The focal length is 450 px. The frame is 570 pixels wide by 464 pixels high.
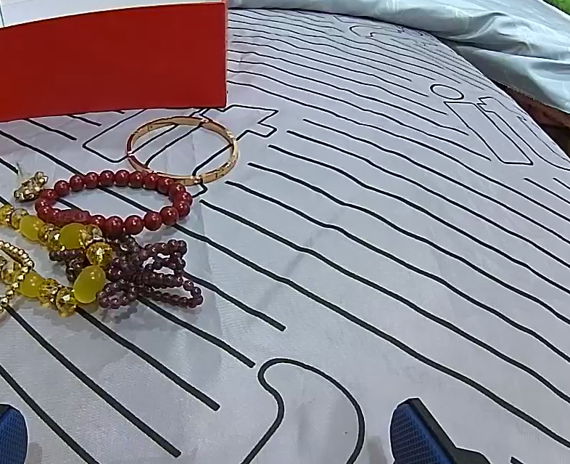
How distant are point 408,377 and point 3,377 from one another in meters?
0.138

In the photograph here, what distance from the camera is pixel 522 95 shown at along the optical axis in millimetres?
503

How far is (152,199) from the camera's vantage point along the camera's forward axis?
0.199 metres

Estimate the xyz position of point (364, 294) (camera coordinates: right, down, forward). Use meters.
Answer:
(0.030, 0.023, 0.166)

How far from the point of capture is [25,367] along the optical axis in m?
0.128

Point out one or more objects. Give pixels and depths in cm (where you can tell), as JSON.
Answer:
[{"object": "rose-gold bangle", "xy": [183, 148]}, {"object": "dark red bead bracelet", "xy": [114, 202]}, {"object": "open red box", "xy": [71, 64], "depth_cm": 22.9}]

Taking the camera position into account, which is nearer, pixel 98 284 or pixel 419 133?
pixel 98 284

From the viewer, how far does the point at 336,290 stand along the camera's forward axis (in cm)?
16.6

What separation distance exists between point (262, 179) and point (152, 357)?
10.5cm

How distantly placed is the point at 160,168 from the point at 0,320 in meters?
0.108

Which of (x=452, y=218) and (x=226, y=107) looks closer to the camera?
(x=452, y=218)

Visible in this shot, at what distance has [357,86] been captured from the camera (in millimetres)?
303

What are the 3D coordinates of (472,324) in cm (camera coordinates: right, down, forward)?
(7.3, 3.3, 16.0)

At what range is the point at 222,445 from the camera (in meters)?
0.118

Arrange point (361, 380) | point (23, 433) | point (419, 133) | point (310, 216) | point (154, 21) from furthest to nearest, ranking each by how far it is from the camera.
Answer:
point (419, 133)
point (154, 21)
point (310, 216)
point (361, 380)
point (23, 433)

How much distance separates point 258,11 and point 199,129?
259 mm

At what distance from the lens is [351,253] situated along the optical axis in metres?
0.181

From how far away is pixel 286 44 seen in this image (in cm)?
35.7
